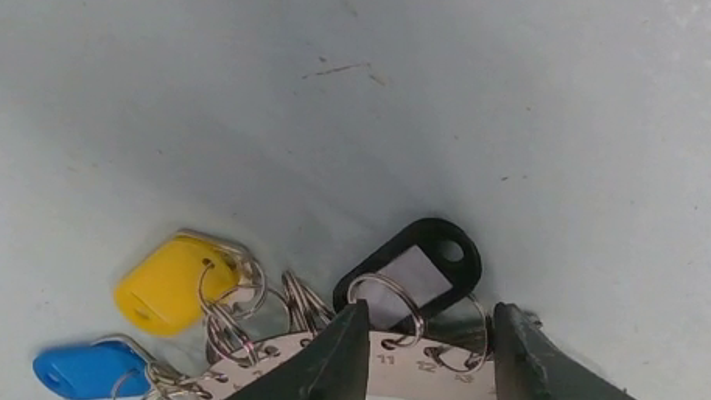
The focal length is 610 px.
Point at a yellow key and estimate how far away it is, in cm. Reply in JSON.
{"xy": [156, 296], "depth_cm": 17.3}
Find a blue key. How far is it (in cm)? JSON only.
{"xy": [77, 372], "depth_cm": 20.5}
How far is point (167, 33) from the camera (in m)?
0.129
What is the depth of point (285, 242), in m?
0.158
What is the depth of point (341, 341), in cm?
11.7
